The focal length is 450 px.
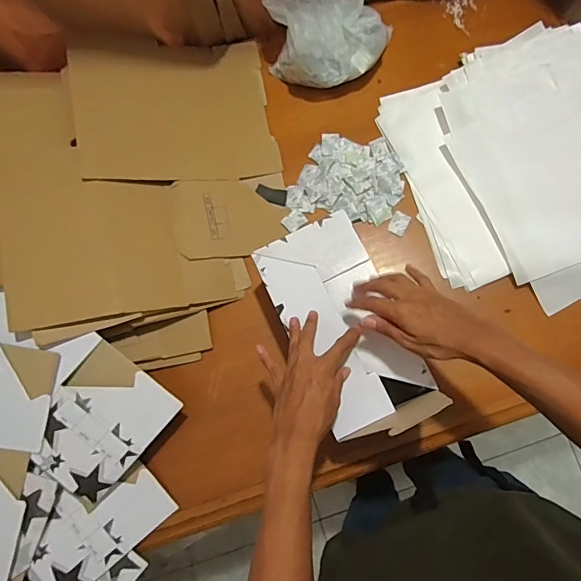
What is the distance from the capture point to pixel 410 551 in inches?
14.46

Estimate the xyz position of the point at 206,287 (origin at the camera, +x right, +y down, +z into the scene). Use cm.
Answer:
(-12.6, -0.4, 73.9)

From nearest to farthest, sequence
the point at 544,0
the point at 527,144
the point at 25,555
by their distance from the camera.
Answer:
the point at 25,555
the point at 527,144
the point at 544,0

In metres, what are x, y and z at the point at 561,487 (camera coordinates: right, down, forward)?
(0.813, 0.588, 1.243)

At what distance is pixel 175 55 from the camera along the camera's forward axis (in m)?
0.85

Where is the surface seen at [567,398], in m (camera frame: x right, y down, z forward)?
(0.273, 0.105, 0.409)

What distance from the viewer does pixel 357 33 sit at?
0.75 m

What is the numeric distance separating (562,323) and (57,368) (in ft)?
2.48

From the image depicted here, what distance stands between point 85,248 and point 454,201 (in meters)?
0.58

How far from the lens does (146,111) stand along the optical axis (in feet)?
2.61

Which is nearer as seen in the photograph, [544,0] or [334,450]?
[334,450]

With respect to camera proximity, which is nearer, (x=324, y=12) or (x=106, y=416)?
(x=106, y=416)

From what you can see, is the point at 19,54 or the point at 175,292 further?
the point at 19,54

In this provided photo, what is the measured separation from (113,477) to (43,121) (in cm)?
54.3

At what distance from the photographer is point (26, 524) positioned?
25.71 inches

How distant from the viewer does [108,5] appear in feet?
2.39

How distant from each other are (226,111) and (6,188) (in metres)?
0.36

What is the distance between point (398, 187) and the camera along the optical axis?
29.69 inches

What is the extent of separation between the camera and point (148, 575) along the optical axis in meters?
1.39

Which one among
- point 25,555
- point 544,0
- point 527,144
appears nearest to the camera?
point 25,555

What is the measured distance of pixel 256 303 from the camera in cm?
75.1

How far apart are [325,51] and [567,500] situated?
53.47 inches

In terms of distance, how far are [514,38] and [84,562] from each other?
3.545 ft
